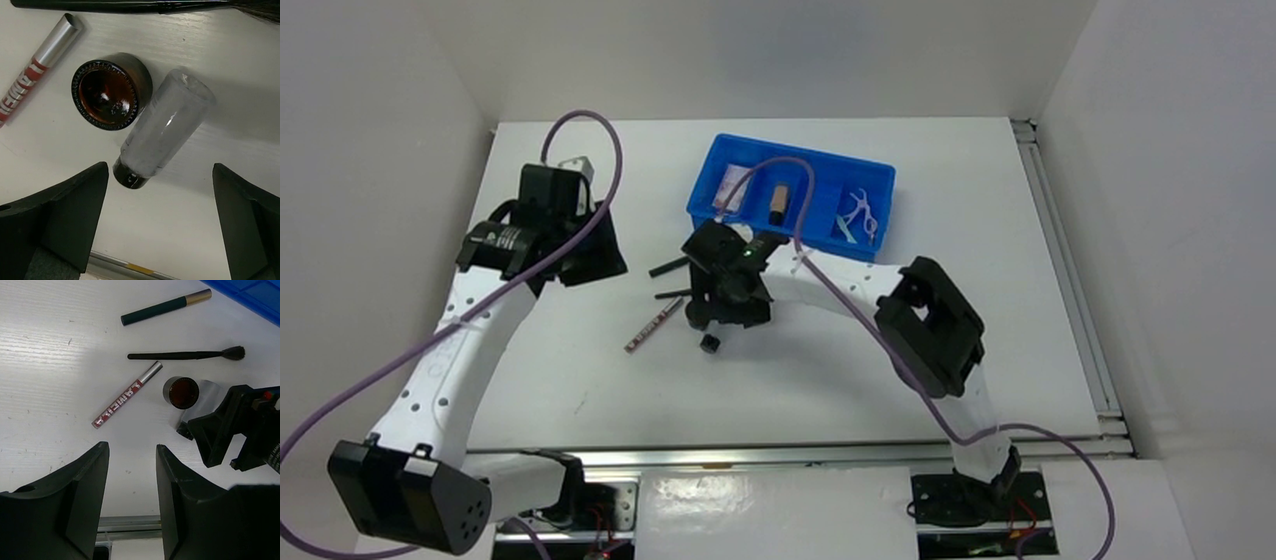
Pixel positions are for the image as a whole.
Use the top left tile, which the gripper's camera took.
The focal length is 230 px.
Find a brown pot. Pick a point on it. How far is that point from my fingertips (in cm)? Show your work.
Where the fingertips would meet: at (159, 167), depth: about 14.9 cm
Brown pot: at (111, 90), depth: about 13.9 cm
Forward = object depth - fingertip depth = 13.9 - 14.9 = -1.0 cm
Right of the fingertips: about -2.9 cm
Down from the fingertips: about -4.8 cm
Distance = sqrt(forward^2 + right^2 + down^2) = sqrt((-1.0)^2 + (-2.9)^2 + (-4.8)^2) = 5.7 cm
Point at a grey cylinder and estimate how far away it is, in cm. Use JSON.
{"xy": [164, 123], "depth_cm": 14.0}
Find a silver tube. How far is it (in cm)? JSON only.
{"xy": [32, 73], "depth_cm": 16.6}
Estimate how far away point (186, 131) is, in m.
0.141
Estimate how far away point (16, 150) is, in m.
0.227
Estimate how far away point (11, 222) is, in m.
0.061
